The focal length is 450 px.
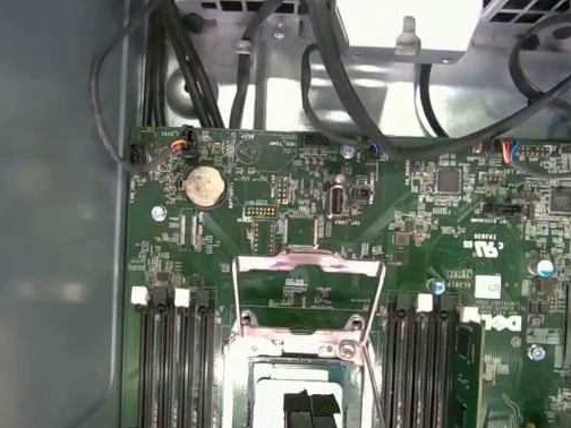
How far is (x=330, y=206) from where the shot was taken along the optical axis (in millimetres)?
217

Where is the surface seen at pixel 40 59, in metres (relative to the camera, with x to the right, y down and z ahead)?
(-0.082, -0.052, 0.152)

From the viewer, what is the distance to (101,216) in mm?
206

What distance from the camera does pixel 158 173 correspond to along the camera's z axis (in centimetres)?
23.1

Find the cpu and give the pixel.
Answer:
(303, 383)

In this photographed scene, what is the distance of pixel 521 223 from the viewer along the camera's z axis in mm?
229

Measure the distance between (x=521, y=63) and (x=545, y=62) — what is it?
0.013m

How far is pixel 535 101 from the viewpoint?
0.216m

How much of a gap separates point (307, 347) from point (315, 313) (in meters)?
0.018

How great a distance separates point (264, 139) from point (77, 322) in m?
0.122

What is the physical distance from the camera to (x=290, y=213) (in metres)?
0.230

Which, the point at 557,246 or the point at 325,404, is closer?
the point at 325,404

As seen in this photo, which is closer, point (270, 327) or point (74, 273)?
point (74, 273)

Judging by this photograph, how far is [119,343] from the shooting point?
0.223 m

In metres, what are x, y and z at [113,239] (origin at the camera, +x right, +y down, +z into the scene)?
(-0.085, 0.013, 0.220)

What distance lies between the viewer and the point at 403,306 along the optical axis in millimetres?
216

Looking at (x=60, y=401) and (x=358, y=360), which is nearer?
(x=60, y=401)
